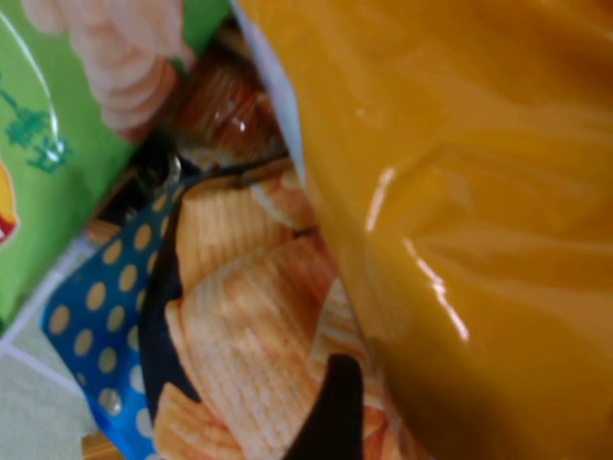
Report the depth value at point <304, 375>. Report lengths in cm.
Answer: 14.0 centimeters
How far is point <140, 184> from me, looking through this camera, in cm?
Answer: 19.1 centimeters
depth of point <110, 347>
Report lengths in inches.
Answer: 5.4 inches
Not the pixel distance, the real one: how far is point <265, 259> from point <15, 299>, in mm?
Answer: 69 millimeters
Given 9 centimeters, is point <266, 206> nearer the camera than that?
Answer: no
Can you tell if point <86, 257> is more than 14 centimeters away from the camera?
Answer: yes
